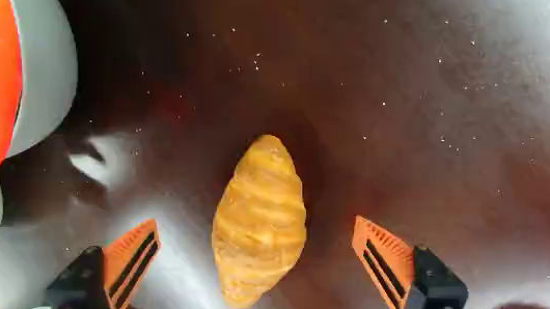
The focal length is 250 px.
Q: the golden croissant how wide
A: 6.3 centimetres
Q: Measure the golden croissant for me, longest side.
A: 11.8 centimetres
